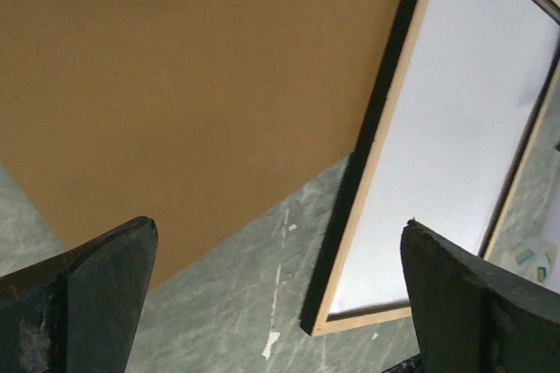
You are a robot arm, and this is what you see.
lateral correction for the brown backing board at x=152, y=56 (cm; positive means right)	-9
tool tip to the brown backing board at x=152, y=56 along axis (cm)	16
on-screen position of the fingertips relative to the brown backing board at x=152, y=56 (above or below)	below
